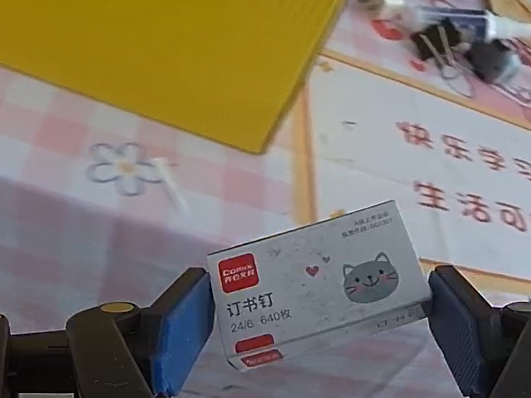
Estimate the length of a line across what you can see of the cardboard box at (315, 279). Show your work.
Physical size ≈ 2.9 cm
Endpoints: (300, 228), (334, 343)
Size in pixels = √((334 - 300)² + (343 - 228)²) = 120 px
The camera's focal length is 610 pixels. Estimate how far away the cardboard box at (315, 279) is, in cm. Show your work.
Distance from the camera = focal length · physical size / size in pixels = 610 · 2.9 / 120 = 14.7 cm
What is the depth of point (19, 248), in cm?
29.3
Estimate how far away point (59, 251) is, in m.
0.29
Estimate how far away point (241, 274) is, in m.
0.14
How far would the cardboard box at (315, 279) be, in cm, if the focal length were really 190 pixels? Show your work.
Distance from the camera = focal length · physical size / size in pixels = 190 · 2.9 / 120 = 4.6 cm
